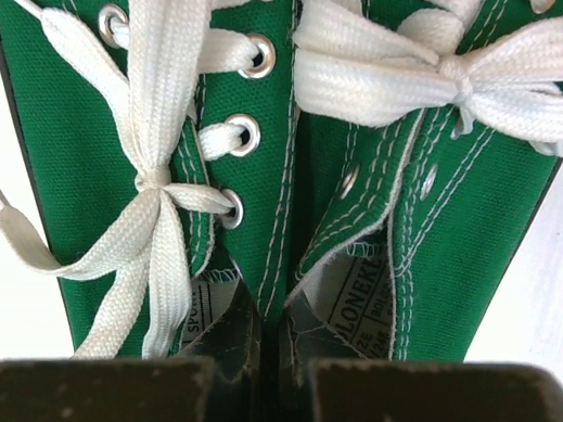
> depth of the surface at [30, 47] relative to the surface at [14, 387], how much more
2.8 inches.
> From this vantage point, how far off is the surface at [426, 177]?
4.1 inches.
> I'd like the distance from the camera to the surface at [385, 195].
3.7 inches.
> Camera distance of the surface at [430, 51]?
3.4 inches.
